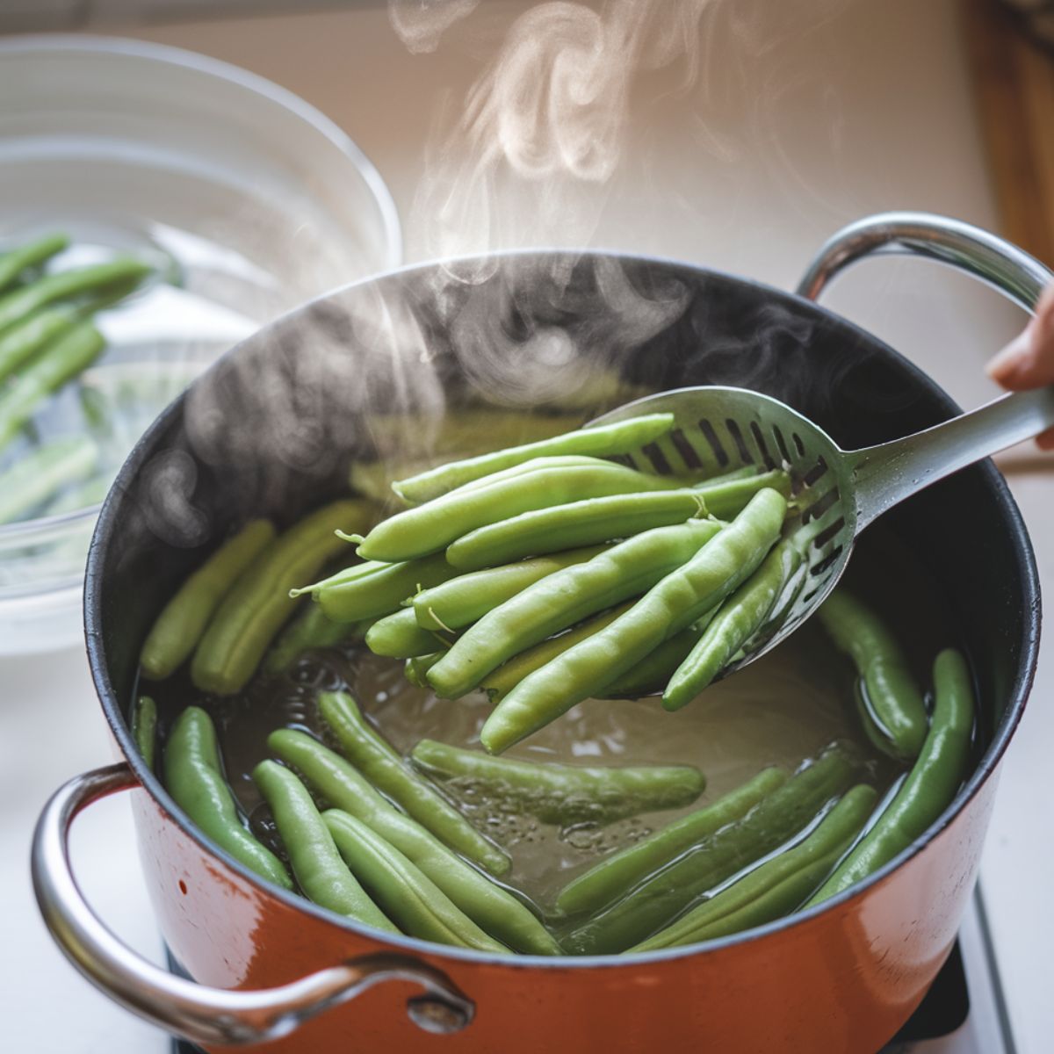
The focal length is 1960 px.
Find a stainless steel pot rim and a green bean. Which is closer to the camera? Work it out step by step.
Stainless steel pot rim: at (568, 960), depth ≈ 42.1 cm
Green bean: at (497, 505), depth ≈ 53.5 cm
Comparison: 42.1 < 53.5
Closer to the camera: stainless steel pot rim
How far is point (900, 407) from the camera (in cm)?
57.1
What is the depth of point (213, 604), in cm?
58.4
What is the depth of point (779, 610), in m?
0.531
